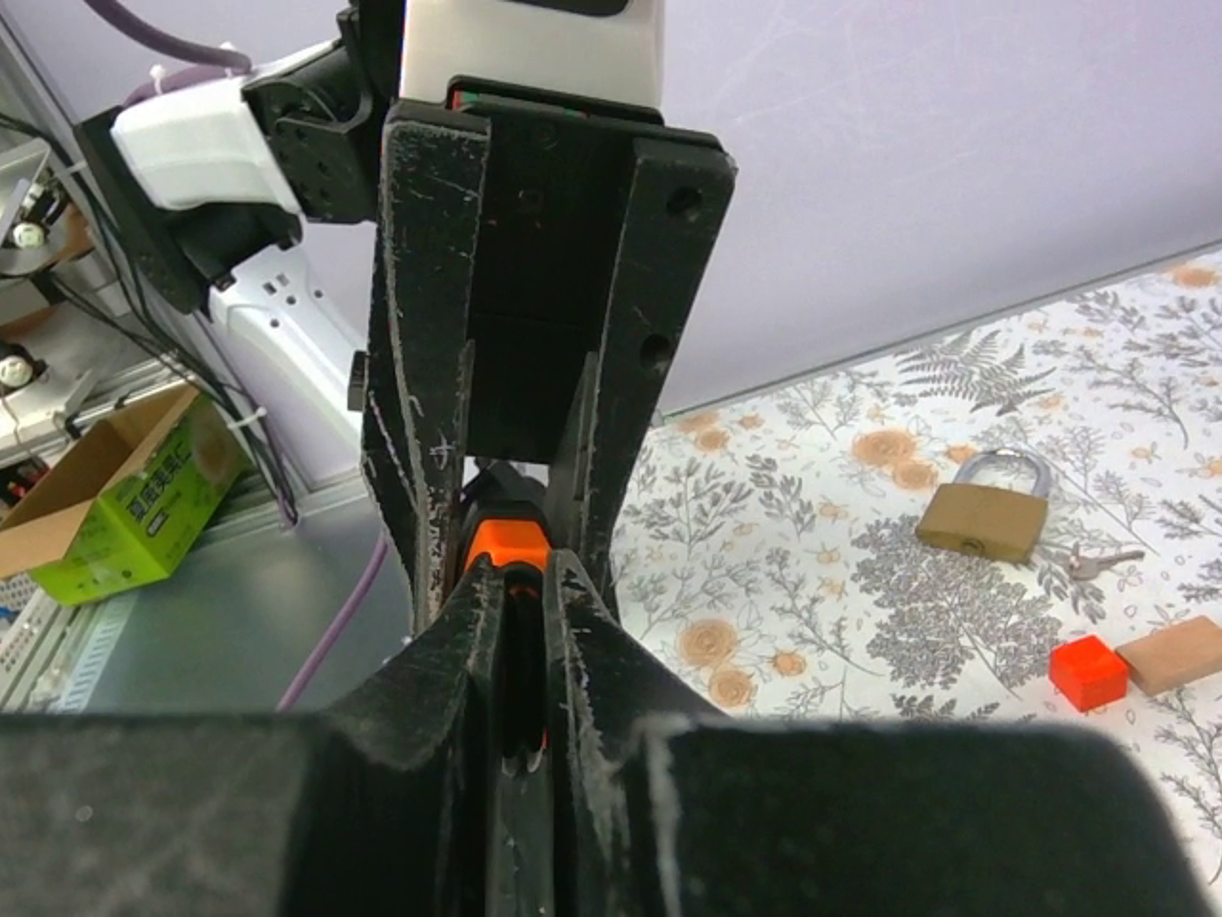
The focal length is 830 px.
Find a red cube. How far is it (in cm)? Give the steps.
Pixel: (1085, 667)
Edges: (1076, 640), (1101, 706)
Size in the image = √((1101 - 1076)² + (706 - 640)²) = 71 px
Real size ≈ 3.5 cm
Distance from the camera = focal length · real size / size in the image = 830 · 3.5 / 71 = 40.9 cm
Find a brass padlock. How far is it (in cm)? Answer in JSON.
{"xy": [984, 520], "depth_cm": 52.8}
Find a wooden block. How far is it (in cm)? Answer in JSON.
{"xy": [1186, 650], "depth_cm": 42.2}
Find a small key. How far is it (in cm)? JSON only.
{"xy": [1085, 568], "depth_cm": 49.2}
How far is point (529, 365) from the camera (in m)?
0.21
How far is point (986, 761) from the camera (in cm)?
3.3
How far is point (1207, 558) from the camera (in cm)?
46.9
